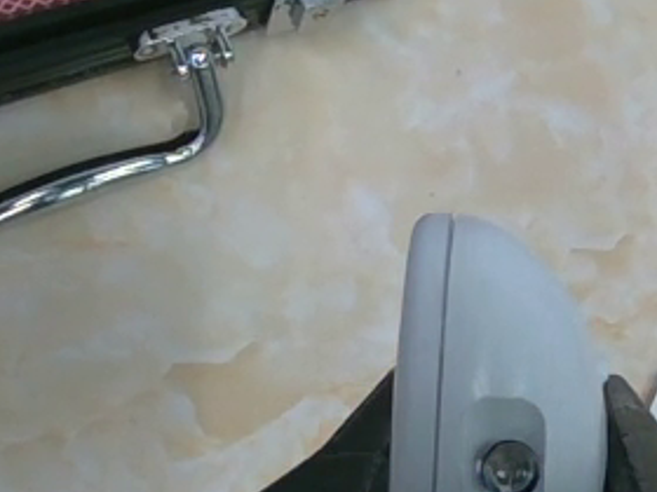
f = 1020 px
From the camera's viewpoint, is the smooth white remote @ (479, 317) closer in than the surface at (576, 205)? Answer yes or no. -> Yes
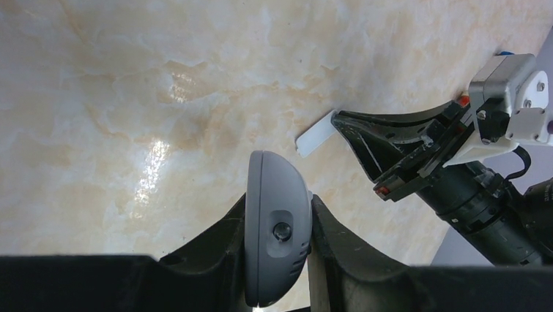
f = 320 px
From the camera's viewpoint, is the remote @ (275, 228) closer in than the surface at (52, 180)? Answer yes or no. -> Yes
